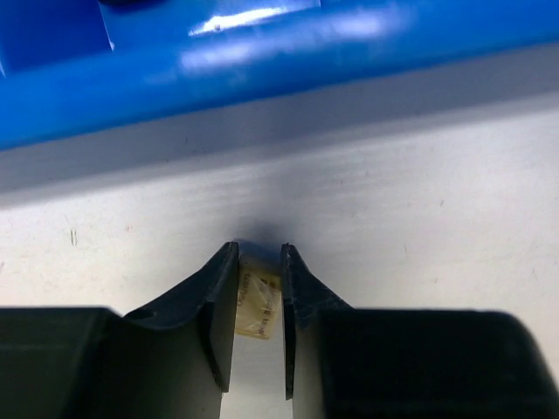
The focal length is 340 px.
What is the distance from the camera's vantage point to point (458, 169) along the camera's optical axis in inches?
5.60

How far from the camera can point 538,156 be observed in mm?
140

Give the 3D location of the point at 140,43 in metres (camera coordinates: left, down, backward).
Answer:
(0.049, -0.063, -0.126)

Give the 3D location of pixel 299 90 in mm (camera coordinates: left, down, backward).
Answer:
(-9, -44, -122)

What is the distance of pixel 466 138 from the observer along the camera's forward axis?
13.9cm

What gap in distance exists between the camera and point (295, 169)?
14.4cm

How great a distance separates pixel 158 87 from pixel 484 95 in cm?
12.4

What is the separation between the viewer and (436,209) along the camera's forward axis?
5.80 inches

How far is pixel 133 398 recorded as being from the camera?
4.5 centimetres

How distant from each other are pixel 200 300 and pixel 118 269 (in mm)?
91

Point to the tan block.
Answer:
(259, 307)

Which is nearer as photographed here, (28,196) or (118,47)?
(118,47)

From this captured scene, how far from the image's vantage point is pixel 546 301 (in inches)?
6.22

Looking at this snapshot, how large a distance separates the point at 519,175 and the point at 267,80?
0.11 m

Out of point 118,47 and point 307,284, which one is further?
point 118,47

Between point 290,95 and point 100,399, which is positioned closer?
point 100,399

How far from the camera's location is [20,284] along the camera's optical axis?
16.1 centimetres
